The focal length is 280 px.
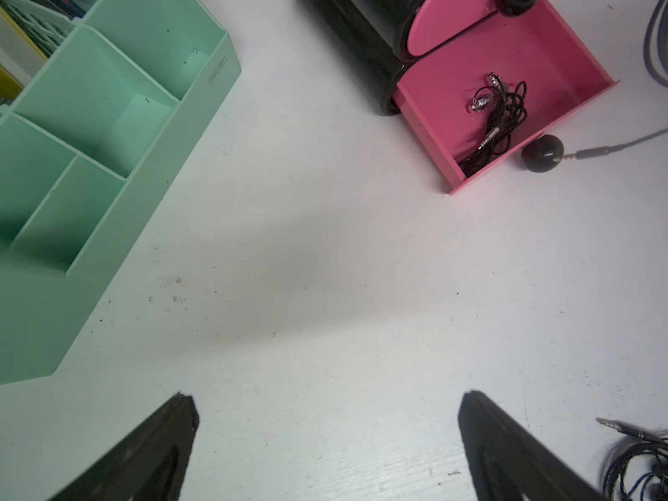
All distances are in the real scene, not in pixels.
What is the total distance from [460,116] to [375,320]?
0.204m

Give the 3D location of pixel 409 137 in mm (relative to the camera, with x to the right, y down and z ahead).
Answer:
(76, -107, 283)

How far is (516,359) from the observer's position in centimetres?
23.6

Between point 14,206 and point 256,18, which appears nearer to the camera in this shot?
point 14,206

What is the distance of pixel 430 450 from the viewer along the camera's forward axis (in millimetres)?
220

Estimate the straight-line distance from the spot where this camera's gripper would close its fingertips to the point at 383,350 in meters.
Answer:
0.150

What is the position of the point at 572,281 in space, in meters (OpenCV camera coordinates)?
(0.210, 0.025, 0.250)

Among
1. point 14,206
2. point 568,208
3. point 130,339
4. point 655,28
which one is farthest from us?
point 655,28

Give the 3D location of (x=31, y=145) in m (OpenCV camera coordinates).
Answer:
(-0.213, -0.069, 0.193)

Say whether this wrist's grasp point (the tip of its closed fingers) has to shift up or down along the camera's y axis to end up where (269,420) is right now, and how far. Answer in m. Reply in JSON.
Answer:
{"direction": "down", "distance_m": 0.078}

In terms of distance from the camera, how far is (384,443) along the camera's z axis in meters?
0.221

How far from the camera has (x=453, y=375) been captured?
0.233 metres

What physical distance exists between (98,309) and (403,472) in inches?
11.14

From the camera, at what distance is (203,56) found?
0.990 ft

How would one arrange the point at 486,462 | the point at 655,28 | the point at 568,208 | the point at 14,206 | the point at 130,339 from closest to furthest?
the point at 486,462, the point at 14,206, the point at 130,339, the point at 568,208, the point at 655,28

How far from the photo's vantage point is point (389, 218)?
263 millimetres

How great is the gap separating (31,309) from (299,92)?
0.279 meters

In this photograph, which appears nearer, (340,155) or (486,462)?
(486,462)

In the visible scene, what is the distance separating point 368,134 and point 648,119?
28.5 cm

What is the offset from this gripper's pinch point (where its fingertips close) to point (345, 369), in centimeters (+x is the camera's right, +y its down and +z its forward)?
(1.1, 4.2, 13.8)

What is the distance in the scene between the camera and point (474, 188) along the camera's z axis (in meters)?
0.271

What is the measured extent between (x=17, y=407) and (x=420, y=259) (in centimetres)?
35.3

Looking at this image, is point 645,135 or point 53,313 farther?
point 645,135

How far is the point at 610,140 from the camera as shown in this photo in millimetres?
283

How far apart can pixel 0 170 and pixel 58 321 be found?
0.106 metres

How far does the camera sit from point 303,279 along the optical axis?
9.86 inches

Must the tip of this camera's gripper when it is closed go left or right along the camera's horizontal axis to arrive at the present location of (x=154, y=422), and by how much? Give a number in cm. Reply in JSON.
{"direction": "left", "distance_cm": 4.9}
